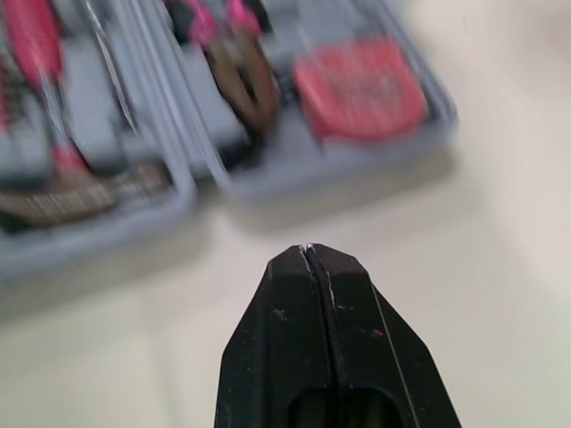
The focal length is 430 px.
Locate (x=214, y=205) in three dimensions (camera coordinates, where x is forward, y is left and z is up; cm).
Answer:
(18.4, 3.1, 0.4)

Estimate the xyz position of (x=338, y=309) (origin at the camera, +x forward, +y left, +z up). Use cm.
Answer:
(6.8, -0.8, -1.5)

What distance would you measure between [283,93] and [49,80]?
0.107m

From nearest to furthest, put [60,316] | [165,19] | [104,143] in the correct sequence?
[60,316] → [104,143] → [165,19]

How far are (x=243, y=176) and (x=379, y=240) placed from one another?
2.56 inches

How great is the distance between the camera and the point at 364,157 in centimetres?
19.1

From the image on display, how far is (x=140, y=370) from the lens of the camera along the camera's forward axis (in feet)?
0.502

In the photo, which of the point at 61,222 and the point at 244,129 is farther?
the point at 244,129

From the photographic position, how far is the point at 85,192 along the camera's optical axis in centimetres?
16.4

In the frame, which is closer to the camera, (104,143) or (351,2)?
(104,143)

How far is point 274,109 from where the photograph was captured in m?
0.198

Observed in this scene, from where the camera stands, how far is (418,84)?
20.9cm

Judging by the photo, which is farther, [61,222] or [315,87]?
[315,87]

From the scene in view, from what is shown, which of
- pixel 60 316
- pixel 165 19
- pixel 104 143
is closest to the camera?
pixel 60 316

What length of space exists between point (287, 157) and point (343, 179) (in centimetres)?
2.8

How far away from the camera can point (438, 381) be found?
61 mm

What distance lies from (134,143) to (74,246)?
0.171 feet

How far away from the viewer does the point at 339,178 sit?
0.634 feet

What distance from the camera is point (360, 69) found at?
0.678 ft

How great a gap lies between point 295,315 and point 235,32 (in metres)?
0.182

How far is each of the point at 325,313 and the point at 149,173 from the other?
12.6 cm

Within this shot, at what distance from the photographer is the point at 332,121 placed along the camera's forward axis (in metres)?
0.190

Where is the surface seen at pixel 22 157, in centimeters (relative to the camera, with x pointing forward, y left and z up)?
(16.8, 10.7, 2.3)
